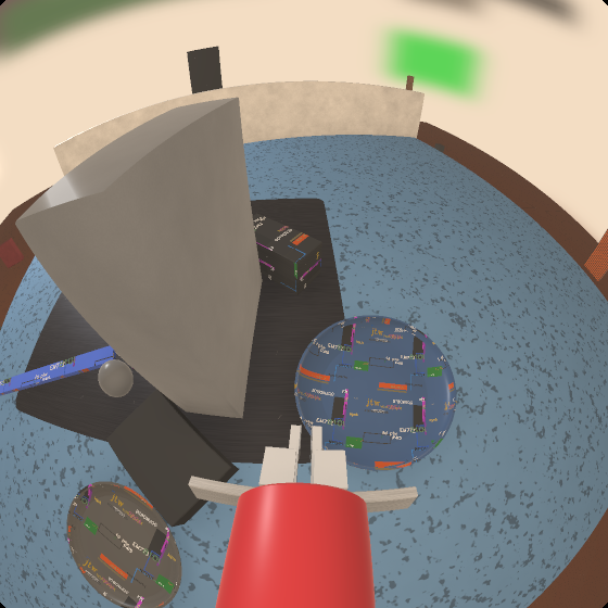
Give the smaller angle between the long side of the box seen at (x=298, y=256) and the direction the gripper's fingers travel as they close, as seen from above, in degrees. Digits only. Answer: 35
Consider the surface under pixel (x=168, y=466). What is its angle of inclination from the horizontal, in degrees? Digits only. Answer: 0
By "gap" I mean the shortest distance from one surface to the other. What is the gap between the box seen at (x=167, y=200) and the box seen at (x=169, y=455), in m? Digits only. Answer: 0.003
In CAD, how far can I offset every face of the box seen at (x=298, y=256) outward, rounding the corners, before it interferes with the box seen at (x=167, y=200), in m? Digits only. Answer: 0.008
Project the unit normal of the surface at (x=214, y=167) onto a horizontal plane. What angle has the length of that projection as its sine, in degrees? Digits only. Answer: 90
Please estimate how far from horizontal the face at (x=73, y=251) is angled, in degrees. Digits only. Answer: 90
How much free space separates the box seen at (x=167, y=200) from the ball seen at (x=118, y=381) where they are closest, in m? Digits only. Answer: 0.063
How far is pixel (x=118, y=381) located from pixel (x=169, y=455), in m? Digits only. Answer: 0.093
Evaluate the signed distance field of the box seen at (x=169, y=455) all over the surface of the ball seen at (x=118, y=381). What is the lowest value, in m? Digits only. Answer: 0.032
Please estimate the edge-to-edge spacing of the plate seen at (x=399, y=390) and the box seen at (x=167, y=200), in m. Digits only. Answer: 0.047
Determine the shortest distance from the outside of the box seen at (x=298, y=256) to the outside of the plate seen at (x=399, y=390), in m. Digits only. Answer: 0.066
